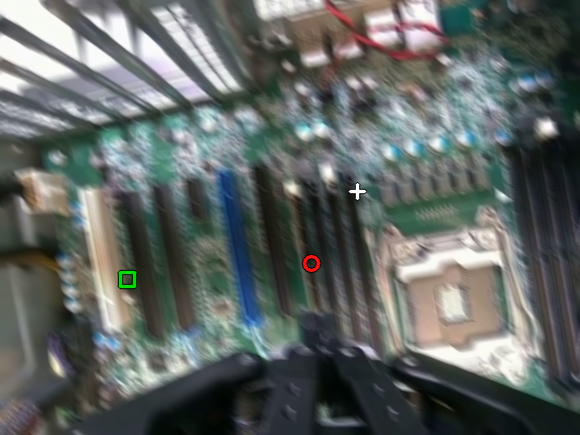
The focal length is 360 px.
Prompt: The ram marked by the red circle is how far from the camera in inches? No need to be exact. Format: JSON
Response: {"result_in": 8}

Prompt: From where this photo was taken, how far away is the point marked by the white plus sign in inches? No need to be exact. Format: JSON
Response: {"result_in": 8}

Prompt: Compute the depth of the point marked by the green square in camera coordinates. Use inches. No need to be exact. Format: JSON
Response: {"result_in": 9}

